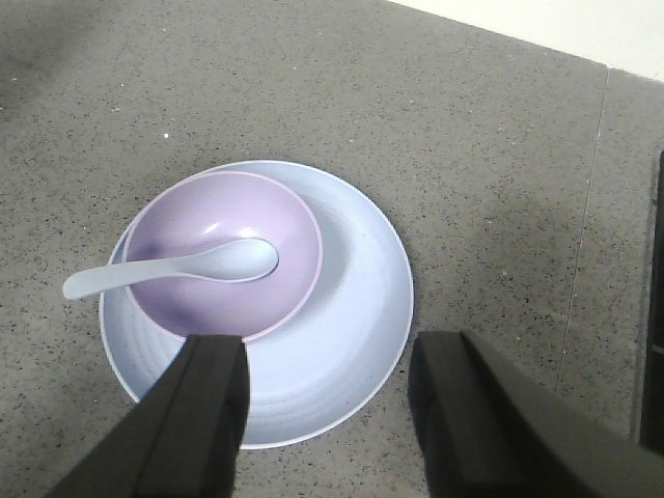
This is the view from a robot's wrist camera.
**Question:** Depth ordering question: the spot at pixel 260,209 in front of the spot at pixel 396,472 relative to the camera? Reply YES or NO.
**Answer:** NO

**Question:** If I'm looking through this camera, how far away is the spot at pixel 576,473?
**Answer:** Around 2.6 in

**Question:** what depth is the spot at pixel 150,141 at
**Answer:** Around 18.4 in

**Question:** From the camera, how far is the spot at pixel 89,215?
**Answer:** Around 16.7 in

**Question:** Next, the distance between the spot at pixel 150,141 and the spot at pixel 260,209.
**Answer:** Around 5.7 in

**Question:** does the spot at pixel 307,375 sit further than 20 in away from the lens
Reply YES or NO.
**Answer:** NO

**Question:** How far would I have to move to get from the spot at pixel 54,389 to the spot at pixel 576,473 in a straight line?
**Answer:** Around 14.6 in

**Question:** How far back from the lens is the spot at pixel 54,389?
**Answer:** Around 13.9 in

